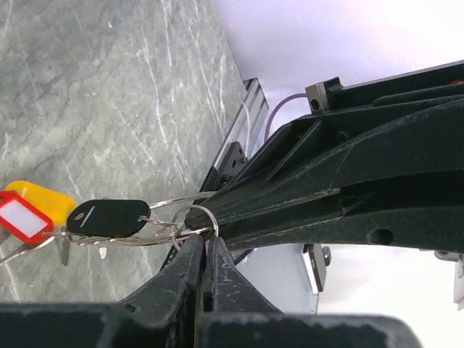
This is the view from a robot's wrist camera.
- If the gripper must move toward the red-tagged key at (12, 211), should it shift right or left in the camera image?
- left
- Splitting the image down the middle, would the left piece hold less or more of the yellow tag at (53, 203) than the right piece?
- more
